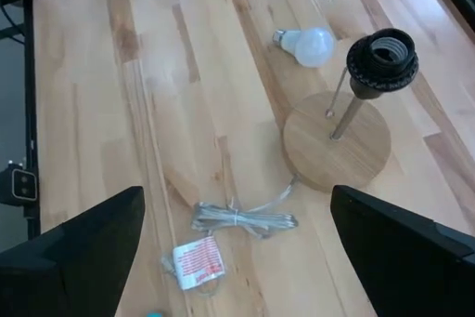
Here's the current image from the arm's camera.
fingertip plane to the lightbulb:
38.3 centimeters
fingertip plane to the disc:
27.0 centimeters
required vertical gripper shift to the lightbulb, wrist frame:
4.2 centimeters up
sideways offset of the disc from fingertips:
13.4 centimeters right
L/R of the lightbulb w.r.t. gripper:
right
